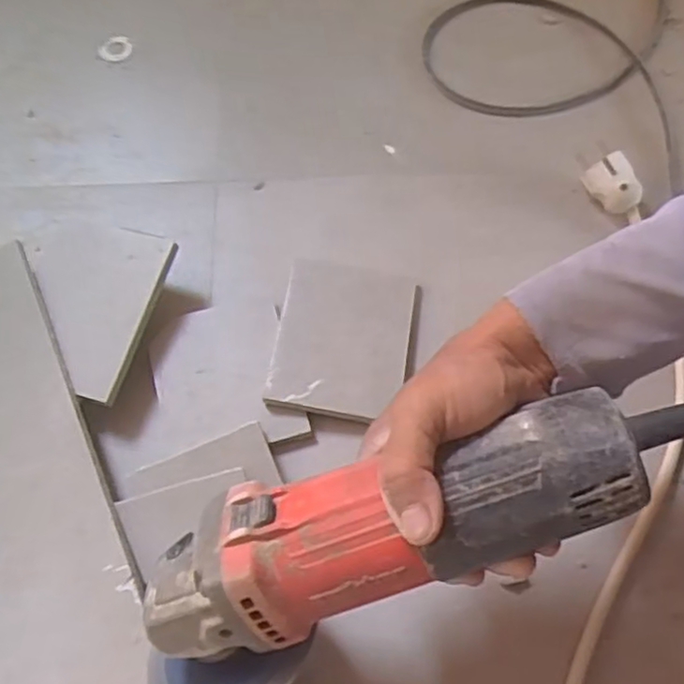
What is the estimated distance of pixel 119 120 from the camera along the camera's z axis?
0.567 m

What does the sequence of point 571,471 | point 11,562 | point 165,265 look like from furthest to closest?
point 165,265
point 11,562
point 571,471

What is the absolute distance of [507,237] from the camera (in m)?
0.540

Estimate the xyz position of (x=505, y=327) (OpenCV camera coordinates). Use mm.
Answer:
(76, -7, 317)

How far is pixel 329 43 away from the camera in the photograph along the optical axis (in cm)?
61.9

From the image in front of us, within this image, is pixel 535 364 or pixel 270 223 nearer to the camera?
pixel 535 364

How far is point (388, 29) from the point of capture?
0.617 meters

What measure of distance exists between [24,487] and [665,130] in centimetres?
56.5

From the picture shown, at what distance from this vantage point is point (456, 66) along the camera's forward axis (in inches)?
23.73

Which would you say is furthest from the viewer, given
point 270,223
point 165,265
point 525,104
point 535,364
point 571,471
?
point 525,104

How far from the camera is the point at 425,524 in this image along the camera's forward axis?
27.7 cm

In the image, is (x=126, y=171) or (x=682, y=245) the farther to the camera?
(x=126, y=171)

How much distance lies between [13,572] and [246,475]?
0.153 meters

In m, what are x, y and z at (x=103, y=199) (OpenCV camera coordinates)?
(-0.189, -0.113, 0.542)

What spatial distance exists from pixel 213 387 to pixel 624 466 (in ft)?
0.926

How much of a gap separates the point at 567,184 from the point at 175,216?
1.037ft

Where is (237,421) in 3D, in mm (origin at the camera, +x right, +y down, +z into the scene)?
(-71, 53, 461)

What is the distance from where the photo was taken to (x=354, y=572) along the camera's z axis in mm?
298

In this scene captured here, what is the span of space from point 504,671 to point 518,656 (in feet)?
0.039

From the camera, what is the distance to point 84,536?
1.362ft

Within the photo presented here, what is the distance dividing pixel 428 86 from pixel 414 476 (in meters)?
0.414

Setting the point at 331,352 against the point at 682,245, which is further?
the point at 331,352

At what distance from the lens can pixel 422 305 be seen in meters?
0.513
